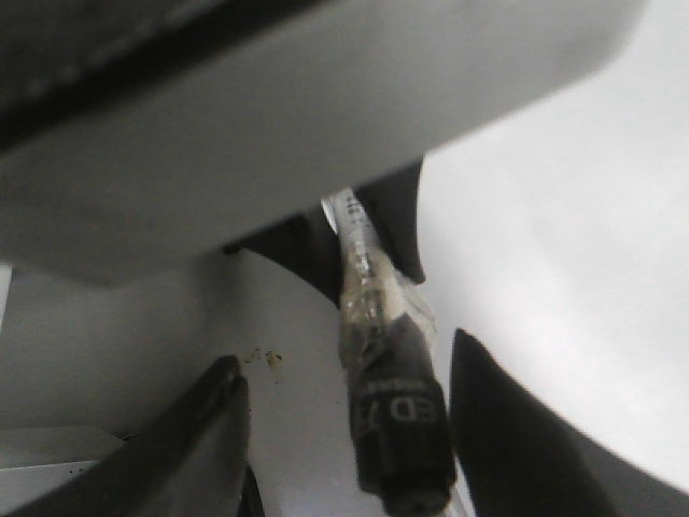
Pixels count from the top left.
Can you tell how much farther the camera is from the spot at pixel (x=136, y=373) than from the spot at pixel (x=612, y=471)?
Close to 40.0 inches.
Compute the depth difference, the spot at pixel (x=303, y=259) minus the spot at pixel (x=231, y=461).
Approximately 2.0 inches.
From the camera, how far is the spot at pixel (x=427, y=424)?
Depth: 4.2 inches.
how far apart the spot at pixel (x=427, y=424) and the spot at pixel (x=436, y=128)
About 2.8 inches, straight-line.
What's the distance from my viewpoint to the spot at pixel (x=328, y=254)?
It's roughly 6.1 inches from the lens.
